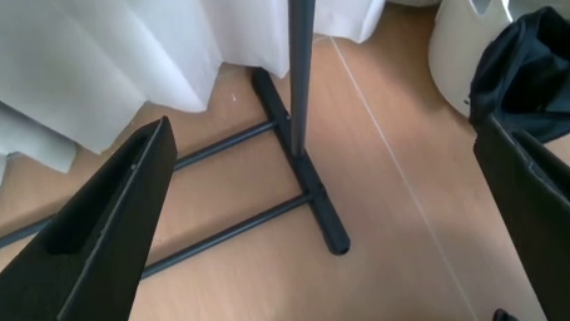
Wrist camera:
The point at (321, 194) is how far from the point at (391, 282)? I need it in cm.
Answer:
About 21 cm.
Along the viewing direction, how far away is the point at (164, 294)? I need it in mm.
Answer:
Looks like 776 mm.
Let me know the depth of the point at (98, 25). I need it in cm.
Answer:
I'd say 54 cm.
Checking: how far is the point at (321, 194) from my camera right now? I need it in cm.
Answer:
Looks like 79 cm.
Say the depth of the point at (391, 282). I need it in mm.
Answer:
The camera is 771 mm from the point at (391, 282).
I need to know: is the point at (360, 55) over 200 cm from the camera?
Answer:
no
